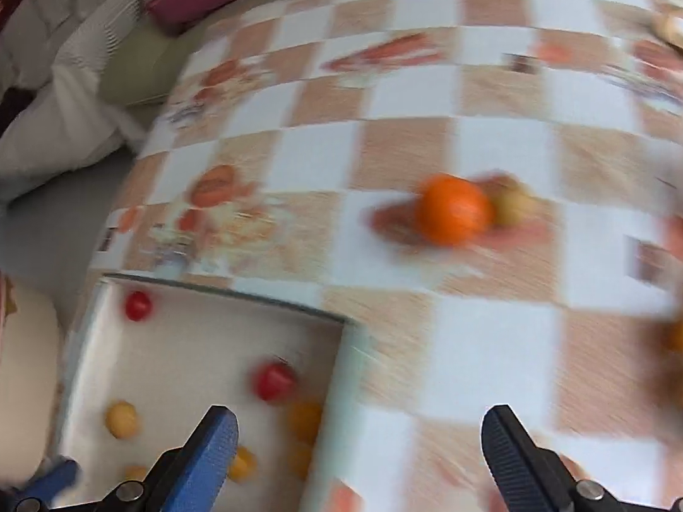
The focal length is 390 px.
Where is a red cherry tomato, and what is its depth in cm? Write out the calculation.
Location: (274, 380)
Endpoints: (259, 366), (287, 394)
Span in pixels = √((287 - 259)² + (394 - 366)²) = 40 px
Actual span ≈ 2.0 cm
Depth = focal length × actual span / span in pixels = 390 × 2.0 / 40 = 19.5 cm
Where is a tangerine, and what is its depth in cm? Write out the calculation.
Location: (454, 209)
Endpoints: (417, 203), (492, 222)
Span in pixels = √((492 - 417)² + (222 - 203)²) = 77 px
Actual span ≈ 3.8 cm
Depth = focal length × actual span / span in pixels = 390 × 3.8 / 77 = 19.2 cm
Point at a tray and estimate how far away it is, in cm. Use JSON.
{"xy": [177, 363], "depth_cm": 23.2}
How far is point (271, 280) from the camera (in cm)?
23.2
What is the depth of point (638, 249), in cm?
16.9
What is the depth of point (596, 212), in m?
0.182
